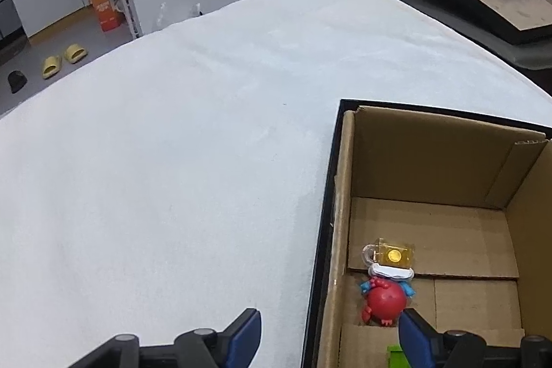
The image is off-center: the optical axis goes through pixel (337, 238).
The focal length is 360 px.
Question: Provide the 3D position vector of the red toy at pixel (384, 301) in the camera's frame, axes x right, y down, z forward, in meters.
Answer: (0.035, 0.046, 0.229)

